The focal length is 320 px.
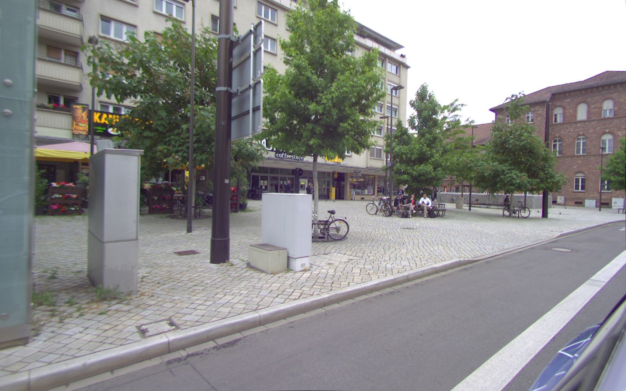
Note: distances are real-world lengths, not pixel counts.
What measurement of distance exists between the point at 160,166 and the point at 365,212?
11.5 meters

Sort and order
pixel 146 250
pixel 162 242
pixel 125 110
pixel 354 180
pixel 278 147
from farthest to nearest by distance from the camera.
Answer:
pixel 354 180
pixel 125 110
pixel 278 147
pixel 162 242
pixel 146 250

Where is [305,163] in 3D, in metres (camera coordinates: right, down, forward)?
(-0.36, -2.53, 29.72)

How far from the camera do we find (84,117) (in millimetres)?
19396

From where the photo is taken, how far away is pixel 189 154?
11.7 m

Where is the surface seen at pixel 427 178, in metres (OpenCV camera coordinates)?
(7.15, -0.80, 19.56)

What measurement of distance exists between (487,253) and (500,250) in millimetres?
723

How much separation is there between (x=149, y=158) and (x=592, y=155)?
186ft

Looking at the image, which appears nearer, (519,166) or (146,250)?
(146,250)

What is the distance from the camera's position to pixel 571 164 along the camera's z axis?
4719 centimetres

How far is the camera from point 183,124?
1068 centimetres

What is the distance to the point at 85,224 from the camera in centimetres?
1083

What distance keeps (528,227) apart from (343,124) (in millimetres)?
10903

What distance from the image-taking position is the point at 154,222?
39.1ft

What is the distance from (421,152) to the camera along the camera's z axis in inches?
765

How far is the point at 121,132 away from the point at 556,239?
1583 cm

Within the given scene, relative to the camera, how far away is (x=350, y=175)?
37.5 m

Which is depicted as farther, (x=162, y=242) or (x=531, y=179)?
(x=531, y=179)

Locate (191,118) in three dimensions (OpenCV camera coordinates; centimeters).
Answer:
(-397, -240, 1097)

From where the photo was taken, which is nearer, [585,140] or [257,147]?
[257,147]

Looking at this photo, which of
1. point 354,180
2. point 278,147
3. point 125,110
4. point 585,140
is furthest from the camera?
point 585,140

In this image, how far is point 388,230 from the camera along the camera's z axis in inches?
483

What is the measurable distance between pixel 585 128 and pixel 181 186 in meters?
55.5
